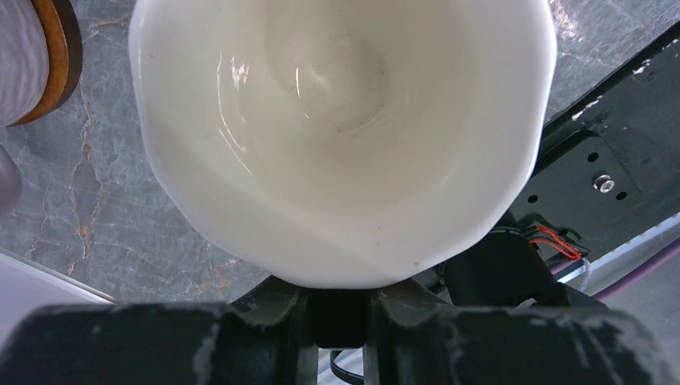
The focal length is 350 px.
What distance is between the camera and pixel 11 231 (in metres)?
0.23

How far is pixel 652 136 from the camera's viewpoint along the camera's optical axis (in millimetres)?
204

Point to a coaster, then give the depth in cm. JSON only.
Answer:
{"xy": [64, 48], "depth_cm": 16.4}

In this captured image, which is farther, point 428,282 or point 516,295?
point 428,282

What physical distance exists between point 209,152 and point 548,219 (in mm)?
225

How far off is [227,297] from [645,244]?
1.038 ft

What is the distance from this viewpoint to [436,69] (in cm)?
9.3

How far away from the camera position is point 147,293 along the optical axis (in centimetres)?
27.1

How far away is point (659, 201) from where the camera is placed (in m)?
0.23

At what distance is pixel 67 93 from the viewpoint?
182mm

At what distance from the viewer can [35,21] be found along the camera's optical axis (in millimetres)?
153

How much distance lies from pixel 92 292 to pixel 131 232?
0.08 metres

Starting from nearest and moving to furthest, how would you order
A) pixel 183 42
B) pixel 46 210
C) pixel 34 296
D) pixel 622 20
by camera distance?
1. pixel 183 42
2. pixel 622 20
3. pixel 46 210
4. pixel 34 296

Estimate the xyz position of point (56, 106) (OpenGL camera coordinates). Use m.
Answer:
(-0.154, 0.046, -0.182)

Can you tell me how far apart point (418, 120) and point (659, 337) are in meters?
0.36

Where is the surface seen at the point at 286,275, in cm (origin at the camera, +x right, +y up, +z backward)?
(-1.4, -2.0, -8.5)

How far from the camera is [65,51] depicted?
0.17m

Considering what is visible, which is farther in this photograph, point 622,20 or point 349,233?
point 622,20
